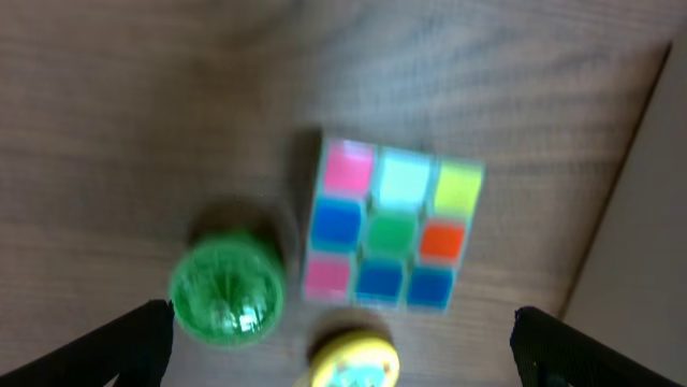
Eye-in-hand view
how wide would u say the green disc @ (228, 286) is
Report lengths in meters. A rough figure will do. 0.05 m.
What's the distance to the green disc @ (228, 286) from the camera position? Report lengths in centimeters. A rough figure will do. 15 cm.
